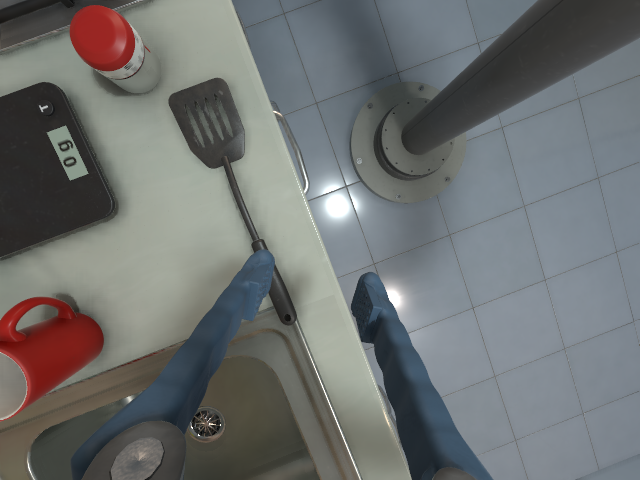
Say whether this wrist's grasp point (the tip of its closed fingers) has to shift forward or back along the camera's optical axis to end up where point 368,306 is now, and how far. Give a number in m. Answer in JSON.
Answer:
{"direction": "back", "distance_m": 0.030}

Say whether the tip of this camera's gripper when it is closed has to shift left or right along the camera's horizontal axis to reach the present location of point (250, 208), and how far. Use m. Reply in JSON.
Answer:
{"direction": "left", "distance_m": 0.089}

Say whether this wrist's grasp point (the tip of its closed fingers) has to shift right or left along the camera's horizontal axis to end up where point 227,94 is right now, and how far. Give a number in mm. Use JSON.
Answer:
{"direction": "left", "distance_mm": 112}

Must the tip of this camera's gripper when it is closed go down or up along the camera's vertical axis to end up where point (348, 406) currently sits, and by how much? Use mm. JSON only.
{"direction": "down", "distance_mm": 216}

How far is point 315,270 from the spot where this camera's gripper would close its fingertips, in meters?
0.171

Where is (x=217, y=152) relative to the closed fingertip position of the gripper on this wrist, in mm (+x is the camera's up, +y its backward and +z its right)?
(144, -146, -129)

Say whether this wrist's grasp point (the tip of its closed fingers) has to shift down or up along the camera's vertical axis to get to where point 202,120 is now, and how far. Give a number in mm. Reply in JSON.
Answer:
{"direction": "up", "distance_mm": 185}

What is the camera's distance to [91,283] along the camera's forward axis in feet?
1.085

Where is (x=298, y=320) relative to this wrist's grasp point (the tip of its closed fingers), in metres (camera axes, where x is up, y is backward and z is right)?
(-0.084, -0.175, -0.026)

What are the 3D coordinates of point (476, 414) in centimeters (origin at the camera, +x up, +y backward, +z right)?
(-93.7, -132.5, 84.0)

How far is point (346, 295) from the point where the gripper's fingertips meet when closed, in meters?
1.091

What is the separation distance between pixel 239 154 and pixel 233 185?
0.044m

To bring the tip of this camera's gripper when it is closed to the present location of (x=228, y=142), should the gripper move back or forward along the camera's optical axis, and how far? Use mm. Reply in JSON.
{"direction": "forward", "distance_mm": 145}

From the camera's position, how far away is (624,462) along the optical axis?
138.8cm

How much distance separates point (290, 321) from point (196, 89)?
318 mm

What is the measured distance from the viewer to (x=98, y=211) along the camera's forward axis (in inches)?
12.03

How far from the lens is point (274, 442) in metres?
0.548

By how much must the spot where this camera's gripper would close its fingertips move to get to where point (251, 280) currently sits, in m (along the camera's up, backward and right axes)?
(0.008, 0.040, -0.033)

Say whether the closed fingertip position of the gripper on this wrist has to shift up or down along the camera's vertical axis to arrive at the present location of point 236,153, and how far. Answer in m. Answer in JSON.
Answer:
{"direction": "up", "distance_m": 0.143}

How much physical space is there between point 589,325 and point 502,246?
66.5 centimetres
